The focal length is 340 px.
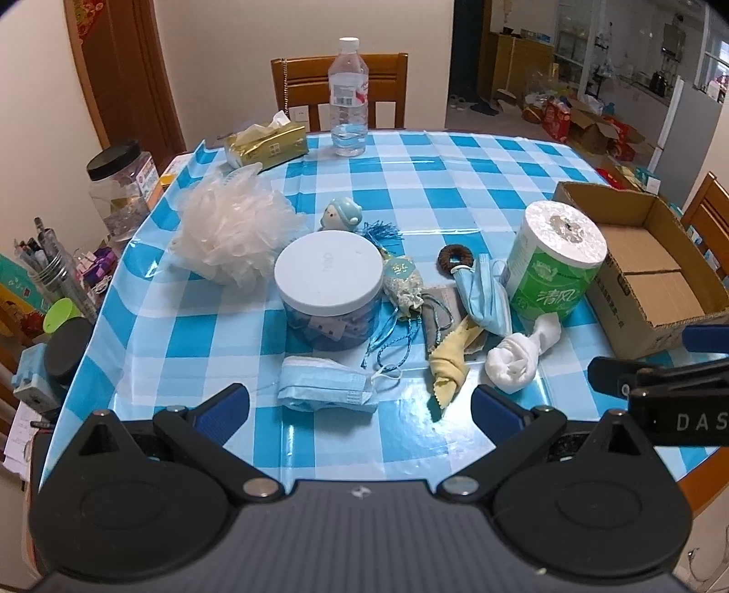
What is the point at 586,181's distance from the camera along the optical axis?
0.564m

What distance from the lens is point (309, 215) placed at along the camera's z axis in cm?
46.7

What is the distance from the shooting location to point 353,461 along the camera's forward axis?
10.22 inches

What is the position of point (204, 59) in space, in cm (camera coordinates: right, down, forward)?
(-94.7, -149.9, 149.4)

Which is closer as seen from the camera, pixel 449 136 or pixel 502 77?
pixel 449 136

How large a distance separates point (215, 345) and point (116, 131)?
2.176 meters

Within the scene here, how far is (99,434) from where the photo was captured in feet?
0.230

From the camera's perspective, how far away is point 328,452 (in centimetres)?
26.5

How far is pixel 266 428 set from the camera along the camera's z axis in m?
0.277

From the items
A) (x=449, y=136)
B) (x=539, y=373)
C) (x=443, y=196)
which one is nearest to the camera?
(x=539, y=373)

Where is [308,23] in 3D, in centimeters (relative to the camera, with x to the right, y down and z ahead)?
(-29.9, -162.9, 142.7)

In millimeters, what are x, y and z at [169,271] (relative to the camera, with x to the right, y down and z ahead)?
(-256, -47, 403)

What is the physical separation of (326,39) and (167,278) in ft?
6.244

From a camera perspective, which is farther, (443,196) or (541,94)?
(541,94)

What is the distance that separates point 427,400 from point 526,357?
0.323ft

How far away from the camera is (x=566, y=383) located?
0.967ft

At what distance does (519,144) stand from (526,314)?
518mm

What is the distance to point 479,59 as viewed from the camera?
9.876 ft

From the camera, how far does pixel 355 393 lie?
25.9cm

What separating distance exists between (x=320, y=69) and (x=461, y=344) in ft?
2.959

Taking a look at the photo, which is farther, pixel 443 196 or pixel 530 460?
pixel 443 196

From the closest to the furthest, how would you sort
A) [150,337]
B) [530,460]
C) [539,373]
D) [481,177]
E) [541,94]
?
[530,460] → [539,373] → [150,337] → [481,177] → [541,94]

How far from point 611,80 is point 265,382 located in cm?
510.2
